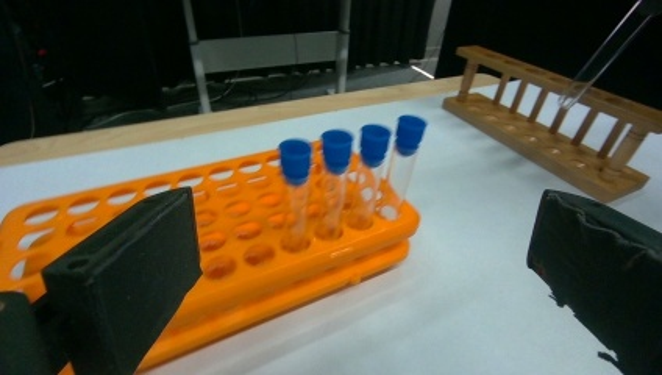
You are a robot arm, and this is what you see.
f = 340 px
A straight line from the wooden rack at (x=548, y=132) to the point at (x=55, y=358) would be 48.7 centimeters long.
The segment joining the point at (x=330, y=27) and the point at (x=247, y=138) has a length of 201.6 centimeters.
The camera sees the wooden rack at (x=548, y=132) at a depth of 41.3 centimeters.
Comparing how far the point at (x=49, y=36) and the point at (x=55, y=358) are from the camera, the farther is the point at (x=49, y=36).
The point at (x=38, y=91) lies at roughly 113.9 centimeters from the camera.
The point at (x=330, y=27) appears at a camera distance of 216.0 centimeters.
